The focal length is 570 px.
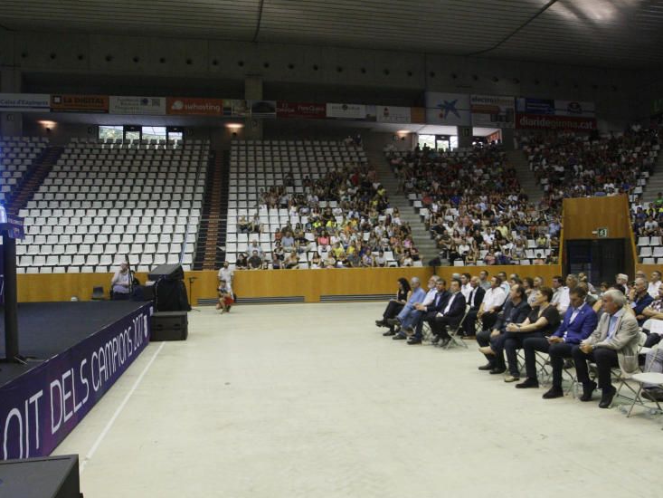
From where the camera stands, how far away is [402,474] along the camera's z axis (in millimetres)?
4115

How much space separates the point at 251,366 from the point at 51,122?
23872 mm

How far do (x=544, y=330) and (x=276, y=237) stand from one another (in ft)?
42.6

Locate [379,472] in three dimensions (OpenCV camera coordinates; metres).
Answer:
(0.35, 1.64, 4.16)

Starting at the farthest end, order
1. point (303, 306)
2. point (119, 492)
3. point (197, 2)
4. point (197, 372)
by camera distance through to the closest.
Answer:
point (197, 2) → point (303, 306) → point (197, 372) → point (119, 492)

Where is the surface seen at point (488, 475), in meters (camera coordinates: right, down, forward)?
(1.13, 1.63, 4.05)

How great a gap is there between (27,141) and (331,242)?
14828 millimetres

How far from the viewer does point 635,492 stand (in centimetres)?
374

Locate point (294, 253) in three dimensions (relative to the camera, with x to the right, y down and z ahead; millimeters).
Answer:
(-1188, 165, 18227)

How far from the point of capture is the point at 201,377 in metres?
7.57

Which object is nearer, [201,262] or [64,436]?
[64,436]

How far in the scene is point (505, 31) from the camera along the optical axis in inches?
937

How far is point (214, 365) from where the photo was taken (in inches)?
329

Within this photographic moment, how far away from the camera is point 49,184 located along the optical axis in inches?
857

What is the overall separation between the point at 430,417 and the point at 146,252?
14366mm

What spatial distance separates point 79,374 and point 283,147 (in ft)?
69.7

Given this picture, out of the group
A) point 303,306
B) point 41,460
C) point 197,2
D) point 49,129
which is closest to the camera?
point 41,460

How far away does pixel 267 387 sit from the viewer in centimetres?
691

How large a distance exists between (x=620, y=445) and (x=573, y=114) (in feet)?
90.4

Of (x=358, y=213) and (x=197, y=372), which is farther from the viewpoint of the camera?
(x=358, y=213)

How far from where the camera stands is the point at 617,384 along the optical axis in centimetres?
695

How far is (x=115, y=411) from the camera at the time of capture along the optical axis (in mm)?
5900

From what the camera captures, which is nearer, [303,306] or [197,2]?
[303,306]
